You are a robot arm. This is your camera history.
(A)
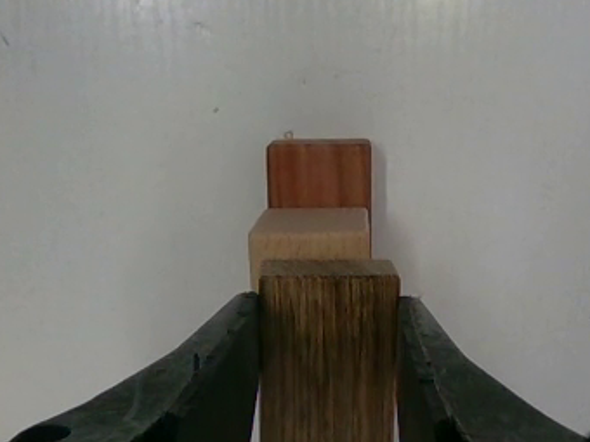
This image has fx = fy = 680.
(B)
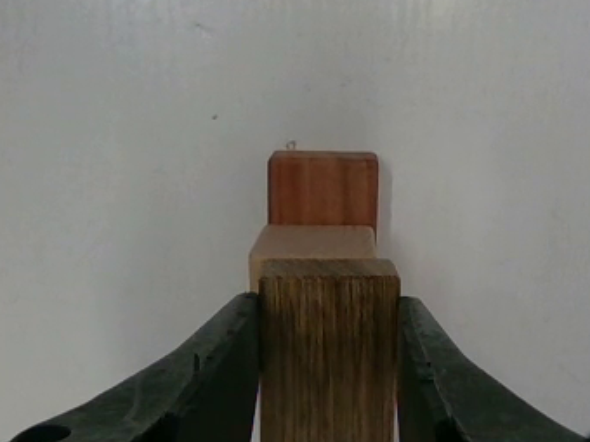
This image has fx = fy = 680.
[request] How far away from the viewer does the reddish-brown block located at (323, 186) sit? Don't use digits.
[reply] One hundred eighty-four millimetres.
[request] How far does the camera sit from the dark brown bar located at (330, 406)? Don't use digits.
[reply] One hundred forty-seven millimetres.
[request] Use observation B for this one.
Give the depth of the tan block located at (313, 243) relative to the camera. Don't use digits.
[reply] One hundred sixty-seven millimetres.
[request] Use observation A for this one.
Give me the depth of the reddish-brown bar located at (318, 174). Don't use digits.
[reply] One hundred ninety-four millimetres.
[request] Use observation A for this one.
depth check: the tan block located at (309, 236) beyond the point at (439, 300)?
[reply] No.
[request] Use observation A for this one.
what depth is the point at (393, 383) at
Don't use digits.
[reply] One hundred forty-six millimetres.
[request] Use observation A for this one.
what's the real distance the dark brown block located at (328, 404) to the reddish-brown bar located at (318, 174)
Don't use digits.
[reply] Seventy-one millimetres.
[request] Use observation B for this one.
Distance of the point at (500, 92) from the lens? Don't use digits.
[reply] One hundred eighty-seven millimetres.
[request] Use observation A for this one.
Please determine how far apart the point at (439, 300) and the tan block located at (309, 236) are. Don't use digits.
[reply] Sixty-nine millimetres.
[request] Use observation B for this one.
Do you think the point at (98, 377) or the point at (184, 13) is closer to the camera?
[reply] The point at (184, 13).
